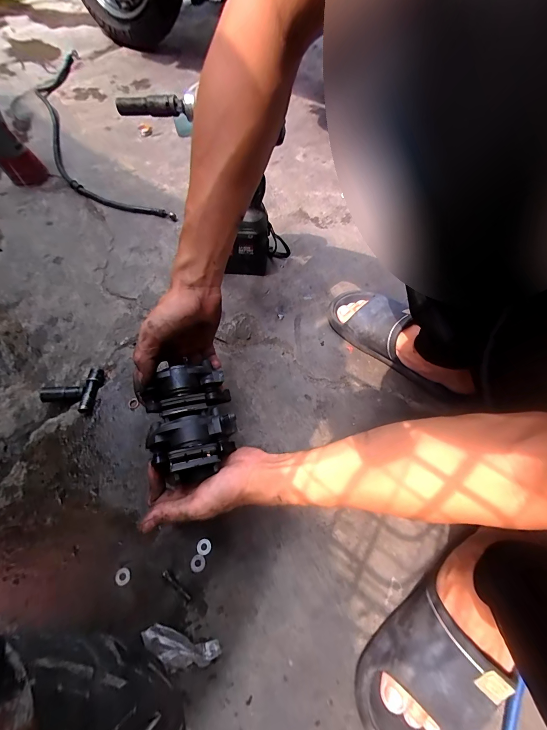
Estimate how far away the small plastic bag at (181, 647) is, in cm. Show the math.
Opposite edges: (140, 634), (220, 655)
Actual span: about 9.6 cm
Span in the image = sqrt((220 - 140)^2 + (655 - 634)^2) = 83 px
Focal length: about 300 px
Distance from the camera = focal length * actual span / span in the image = 300 * 9.6 / 83 = 34.7 cm
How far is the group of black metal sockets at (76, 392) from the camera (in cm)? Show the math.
Opposite edges: (41, 401), (105, 376)
Actual span: about 11.0 cm
Span in the image = sqrt((105 - 41)^2 + (401 - 376)^2) = 69 px
Distance from the camera = focal length * actual span / span in the image = 300 * 11.0 / 69 = 47.8 cm
